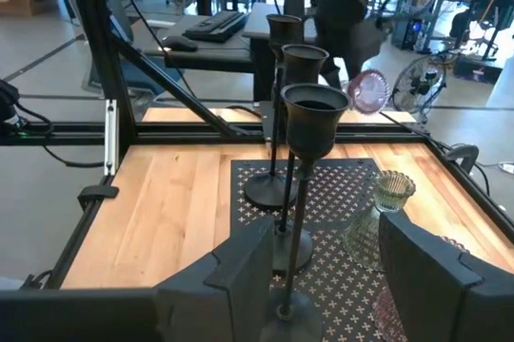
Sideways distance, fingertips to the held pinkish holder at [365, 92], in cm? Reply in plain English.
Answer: Seen from the wrist camera, the held pinkish holder at [365, 92] is offset from the fingertips by 9.2 cm to the right.
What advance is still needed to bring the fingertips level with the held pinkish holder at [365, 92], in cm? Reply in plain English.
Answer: The along-axis distance from the fingertips to the held pinkish holder at [365, 92] works out to 41.1 cm.
